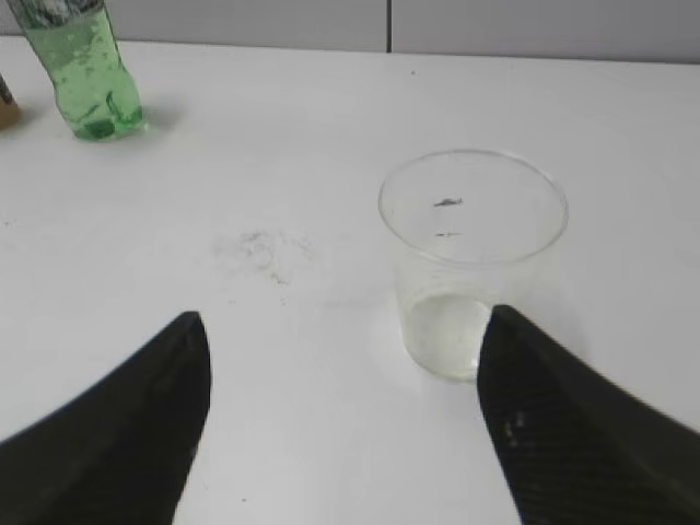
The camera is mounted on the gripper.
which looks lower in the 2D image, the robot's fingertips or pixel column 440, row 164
the robot's fingertips
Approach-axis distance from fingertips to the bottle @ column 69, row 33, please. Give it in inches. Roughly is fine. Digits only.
12
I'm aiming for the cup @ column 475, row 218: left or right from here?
right
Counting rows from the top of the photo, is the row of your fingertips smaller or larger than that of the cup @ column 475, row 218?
larger
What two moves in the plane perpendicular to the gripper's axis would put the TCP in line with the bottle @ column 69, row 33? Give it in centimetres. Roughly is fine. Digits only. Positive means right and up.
(-19, 5)
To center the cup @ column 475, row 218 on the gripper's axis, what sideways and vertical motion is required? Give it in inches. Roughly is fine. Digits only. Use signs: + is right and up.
(3, -1)
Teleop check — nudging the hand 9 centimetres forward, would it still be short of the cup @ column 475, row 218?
yes
